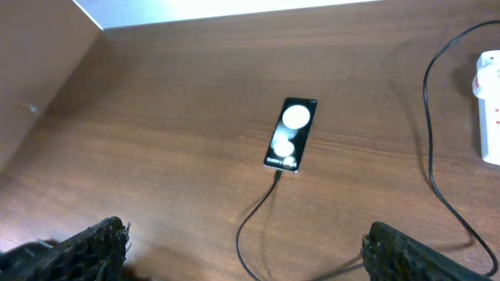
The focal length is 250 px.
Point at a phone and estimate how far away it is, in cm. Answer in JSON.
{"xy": [289, 140], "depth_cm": 51.0}
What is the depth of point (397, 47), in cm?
53.8
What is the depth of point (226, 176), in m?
0.52
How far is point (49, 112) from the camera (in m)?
0.85
